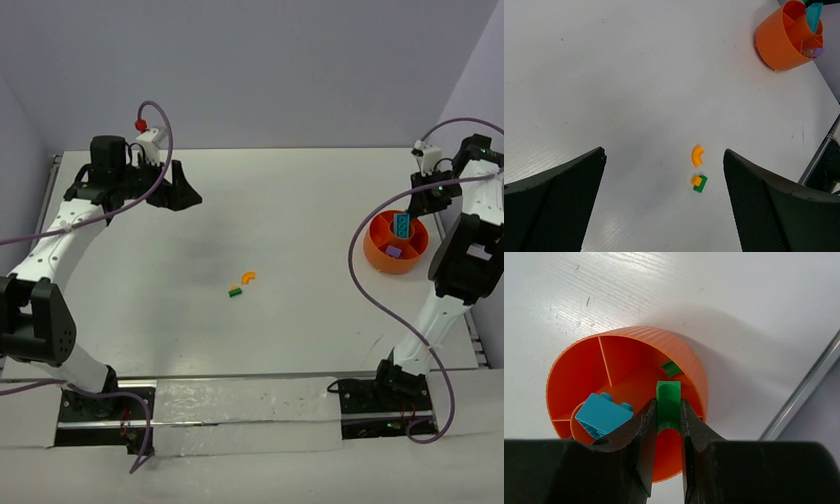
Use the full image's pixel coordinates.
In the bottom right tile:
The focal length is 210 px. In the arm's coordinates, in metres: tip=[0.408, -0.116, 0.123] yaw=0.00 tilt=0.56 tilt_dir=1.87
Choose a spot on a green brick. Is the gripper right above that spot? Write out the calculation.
Green brick: at (668, 399)
Where the gripper would land: (669, 402)
Gap right in the image ≈ 0.002 m
Gap up in the image ≈ 0.006 m
Image right, in the arm's axes = (cos(yaw), sin(yaw)) = (cos(0.00), sin(0.00)) = (1.000, 0.000)
Image up, in the arm's axes = (-sin(yaw), cos(yaw)) = (0.000, 1.000)
Move = gap right × image right + gap up × image up = 0.002 × (1.000, 0.000) + 0.006 × (0.000, 1.000) = (0.002, 0.006) m
Target = tip + move = (0.408, -0.116) + (0.002, 0.006) = (0.410, -0.110) m
Distance to move = √(0.002² + 0.006²) = 0.006 m
Lined up (within 0.02 m)? 0.006 < 0.02, so yes
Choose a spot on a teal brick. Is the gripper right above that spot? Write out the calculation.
Teal brick: at (604, 414)
Where the gripper would land: (669, 402)
Gap right in the image ≈ -0.035 m
Gap up in the image ≈ 0.002 m
Image right, in the arm's axes = (cos(yaw), sin(yaw)) = (cos(0.00), sin(0.00)) = (1.000, 0.000)
Image up, in the arm's axes = (-sin(yaw), cos(yaw)) = (0.000, 1.000)
Move = gap right × image right + gap up × image up = -0.035 × (1.000, 0.000) + 0.002 × (0.000, 1.000) = (-0.035, 0.002) m
Target = tip + move = (0.408, -0.116) + (-0.035, 0.002) = (0.373, -0.114) m
Distance to move = √((-0.035)² + 0.002²) = 0.035 m
Lined up (within 0.02 m)? 0.035 ≥ 0.02, so no
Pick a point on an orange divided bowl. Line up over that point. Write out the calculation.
Orange divided bowl: at (690, 365)
Where the gripper would land: (669, 402)
Gap right in the image ≈ 0.011 m
Gap up in the image ≈ 0.018 m
Image right, in the arm's axes = (cos(yaw), sin(yaw)) = (cos(0.00), sin(0.00)) = (1.000, 0.000)
Image up, in the arm's axes = (-sin(yaw), cos(yaw)) = (0.000, 1.000)
Move = gap right × image right + gap up × image up = 0.011 × (1.000, 0.000) + 0.018 × (0.000, 1.000) = (0.011, 0.018) m
Target = tip + move = (0.408, -0.116) + (0.011, 0.018) = (0.419, -0.098) m
Distance to move = √(0.011² + 0.018²) = 0.021 m
Already lined up (within 0.02 m)? 0.021 ≥ 0.02, so no
